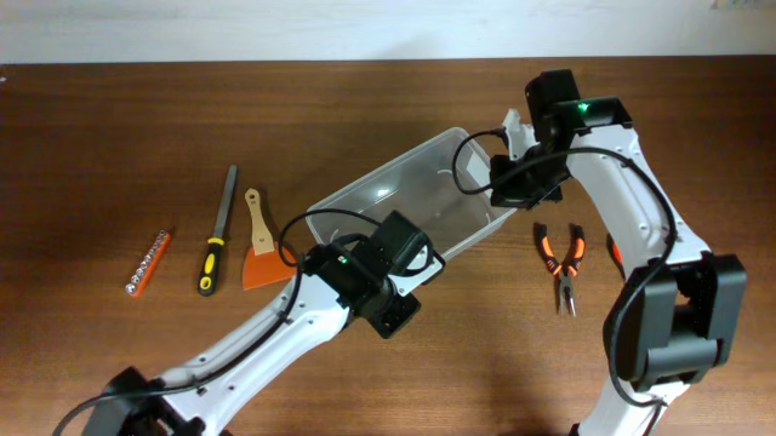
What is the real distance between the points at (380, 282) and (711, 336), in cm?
30.6
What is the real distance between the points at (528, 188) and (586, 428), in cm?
31.0
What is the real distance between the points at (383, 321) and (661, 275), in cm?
35.5
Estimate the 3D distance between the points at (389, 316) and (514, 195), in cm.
23.7
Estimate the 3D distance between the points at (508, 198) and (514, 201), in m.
0.02
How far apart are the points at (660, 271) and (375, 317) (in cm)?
36.3
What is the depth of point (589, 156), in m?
0.58
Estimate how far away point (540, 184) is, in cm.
73.2
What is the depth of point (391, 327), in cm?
71.4
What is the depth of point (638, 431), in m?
0.60
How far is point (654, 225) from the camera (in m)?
0.50
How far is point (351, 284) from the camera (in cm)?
54.4
